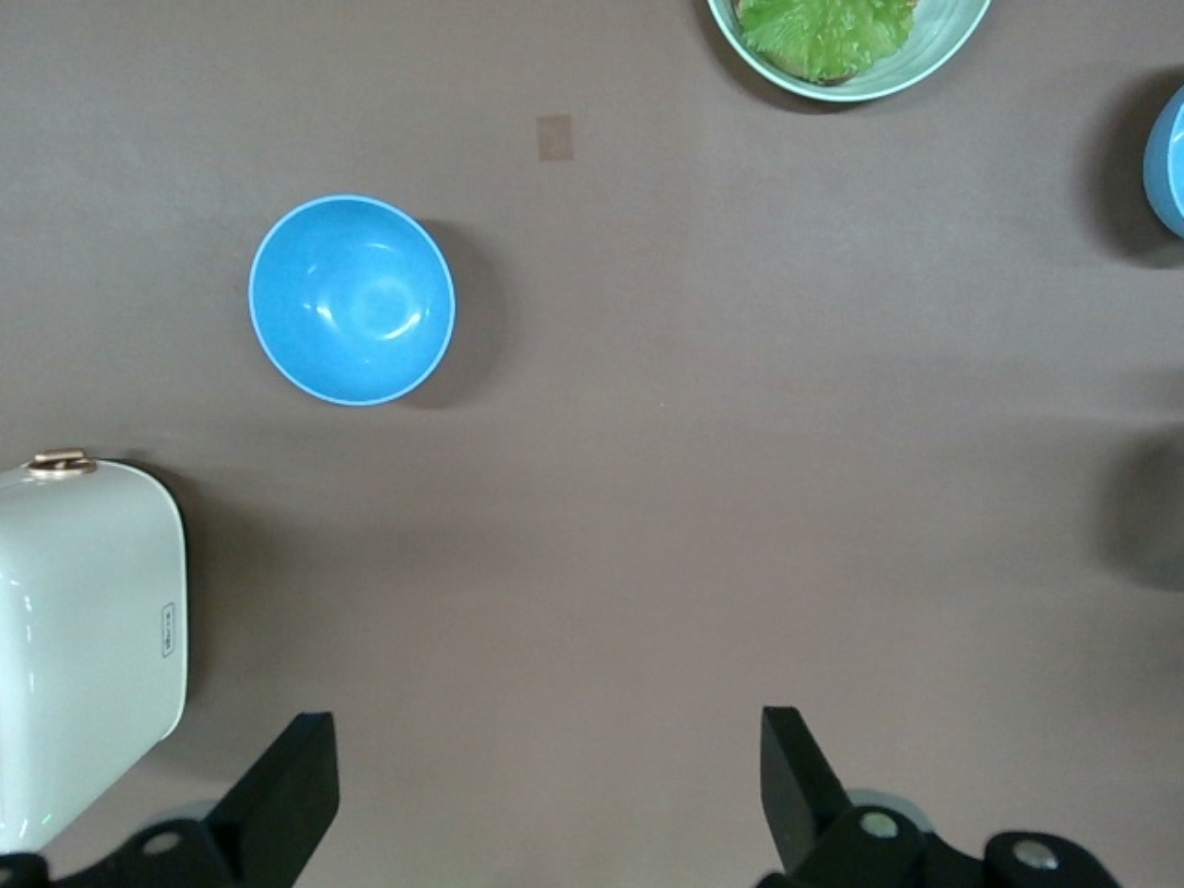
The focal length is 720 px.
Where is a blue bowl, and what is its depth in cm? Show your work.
Location: (352, 282)
Edges: (352, 195), (352, 404)
Apparent span = 404 - 195 = 209 px
True span ≈ 13.4 cm
Distance = focal length · true span / apparent span = 720 · 13.4 / 209 = 46.2 cm
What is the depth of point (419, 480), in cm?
54.4
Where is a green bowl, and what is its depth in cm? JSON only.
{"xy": [914, 65], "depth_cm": 46.8}
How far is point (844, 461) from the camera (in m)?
0.541
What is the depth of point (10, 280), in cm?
51.4
